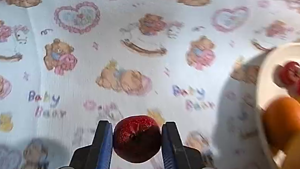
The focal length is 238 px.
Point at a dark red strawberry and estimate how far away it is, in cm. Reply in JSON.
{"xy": [136, 139], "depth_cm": 12.4}
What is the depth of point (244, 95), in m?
0.214
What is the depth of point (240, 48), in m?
0.225
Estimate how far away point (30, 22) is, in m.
0.177
